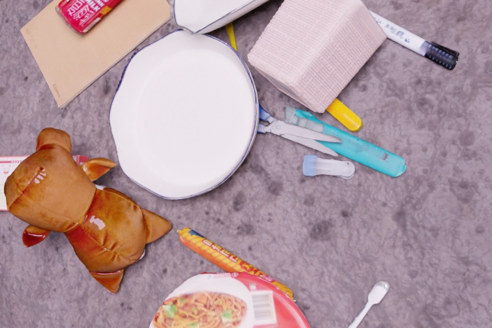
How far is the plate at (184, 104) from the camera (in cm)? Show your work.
Edge pixels: (183, 30), (183, 199)
Physical span parallel to the image plane ≈ 20.5 cm
Span in the image = 199 − 30 = 169 px
Focal length ≈ 610 px
Distance = focal length × physical span / span in the image = 610 × 20.5 / 169 = 74.0 cm
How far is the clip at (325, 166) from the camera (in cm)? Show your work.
Edge pixels: (302, 165), (355, 168)
Physical span parallel to the image plane ≈ 5.9 cm
Span in the image = √((355 − 302)² + (168 − 165)²) = 53 px
Distance = focal length × physical span / span in the image = 610 × 5.9 / 53 = 67.9 cm
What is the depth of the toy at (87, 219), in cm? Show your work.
Edge pixels: (16, 167), (143, 257)
Physical span parallel to the image plane ≈ 18.8 cm
Span in the image = √((143 − 16)² + (257 − 167)²) = 156 px
Distance = focal length × physical span / span in the image = 610 × 18.8 / 156 = 73.5 cm
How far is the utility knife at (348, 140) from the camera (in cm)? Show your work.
Edge pixels: (284, 114), (404, 172)
Physical span parallel to the image plane ≈ 14.9 cm
Span in the image = √((404 − 284)² + (172 − 114)²) = 133 px
Distance = focal length × physical span / span in the image = 610 × 14.9 / 133 = 68.3 cm
